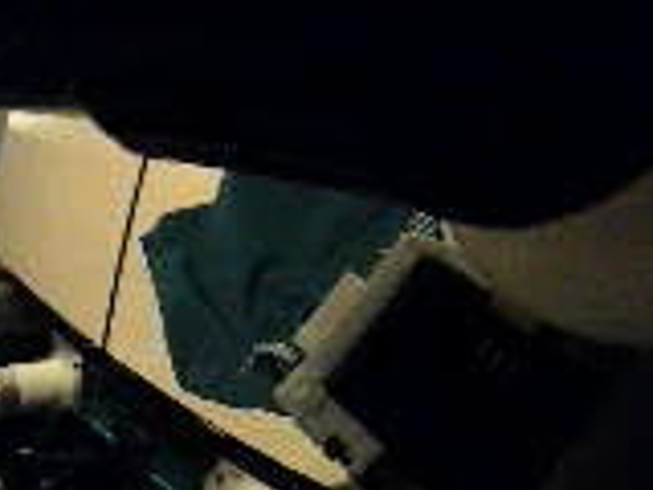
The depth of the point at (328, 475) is 10.7 in.
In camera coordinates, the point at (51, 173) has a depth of 19.5 in.
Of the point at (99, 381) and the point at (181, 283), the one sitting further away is the point at (99, 381).
